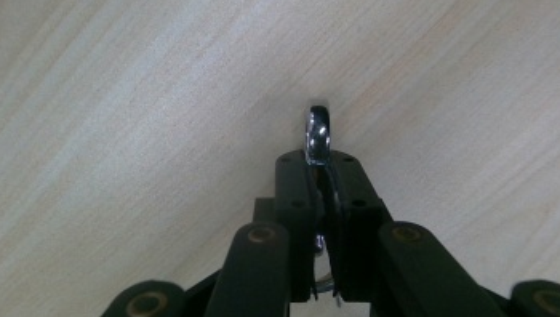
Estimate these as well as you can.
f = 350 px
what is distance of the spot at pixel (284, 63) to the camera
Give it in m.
approximately 0.110 m
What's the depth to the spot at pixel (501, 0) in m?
approximately 0.110 m
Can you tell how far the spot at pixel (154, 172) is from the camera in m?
approximately 0.115 m
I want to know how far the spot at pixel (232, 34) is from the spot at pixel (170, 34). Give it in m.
approximately 0.019 m
